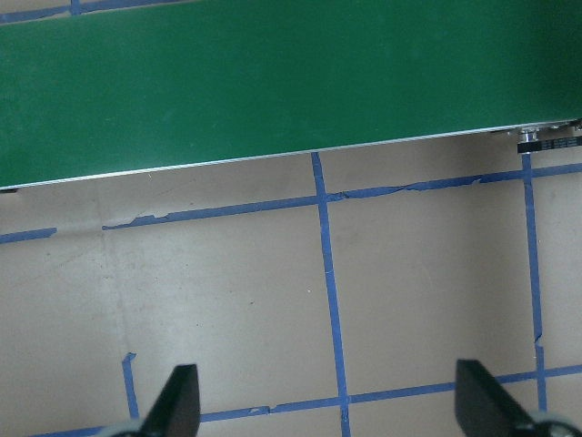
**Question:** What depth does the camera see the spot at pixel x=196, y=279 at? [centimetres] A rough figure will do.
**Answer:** 49 cm

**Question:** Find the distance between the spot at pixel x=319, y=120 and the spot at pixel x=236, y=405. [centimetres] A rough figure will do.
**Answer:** 34 cm

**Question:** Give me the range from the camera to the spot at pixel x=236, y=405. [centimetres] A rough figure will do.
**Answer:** 50 cm

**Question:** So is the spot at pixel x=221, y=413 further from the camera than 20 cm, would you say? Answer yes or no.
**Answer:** yes

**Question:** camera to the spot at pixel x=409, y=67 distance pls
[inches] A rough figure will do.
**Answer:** 16 in

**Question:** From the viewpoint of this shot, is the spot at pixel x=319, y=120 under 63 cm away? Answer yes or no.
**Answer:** yes

